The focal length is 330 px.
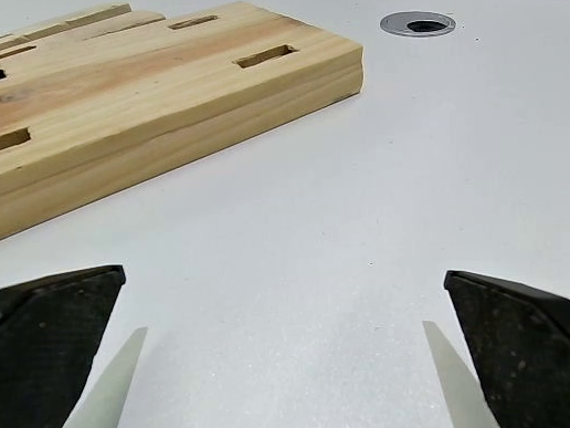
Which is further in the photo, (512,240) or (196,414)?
(512,240)

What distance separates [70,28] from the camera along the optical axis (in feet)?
0.844

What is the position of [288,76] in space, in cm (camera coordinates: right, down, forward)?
(0.2, -7.0, 18.2)

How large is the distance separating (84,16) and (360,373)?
1.016ft

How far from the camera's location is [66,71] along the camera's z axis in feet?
0.634

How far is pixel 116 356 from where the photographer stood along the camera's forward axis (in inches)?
3.88

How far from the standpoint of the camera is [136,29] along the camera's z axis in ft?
0.801

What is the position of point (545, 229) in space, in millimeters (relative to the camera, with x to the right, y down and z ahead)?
(96, 6, 124)

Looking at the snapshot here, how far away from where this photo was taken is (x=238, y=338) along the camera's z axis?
0.333 ft

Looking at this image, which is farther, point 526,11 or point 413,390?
point 526,11

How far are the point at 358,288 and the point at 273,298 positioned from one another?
0.029 metres

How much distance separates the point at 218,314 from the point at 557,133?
180 mm

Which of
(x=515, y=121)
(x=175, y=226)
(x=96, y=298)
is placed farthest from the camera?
(x=515, y=121)

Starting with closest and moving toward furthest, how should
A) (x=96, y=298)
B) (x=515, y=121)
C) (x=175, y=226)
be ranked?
(x=96, y=298), (x=175, y=226), (x=515, y=121)

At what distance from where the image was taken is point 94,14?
0.270m

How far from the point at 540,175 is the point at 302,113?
11.9cm

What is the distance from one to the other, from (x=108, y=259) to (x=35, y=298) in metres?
0.067

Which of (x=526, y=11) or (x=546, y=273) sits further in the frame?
(x=526, y=11)

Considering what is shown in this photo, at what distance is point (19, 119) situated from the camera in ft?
0.517

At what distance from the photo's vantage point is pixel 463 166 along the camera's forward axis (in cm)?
15.4

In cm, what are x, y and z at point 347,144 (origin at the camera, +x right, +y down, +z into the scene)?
(3.2, -3.5, 17.4)

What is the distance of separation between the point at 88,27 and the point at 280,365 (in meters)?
0.278

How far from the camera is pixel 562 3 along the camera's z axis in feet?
1.017
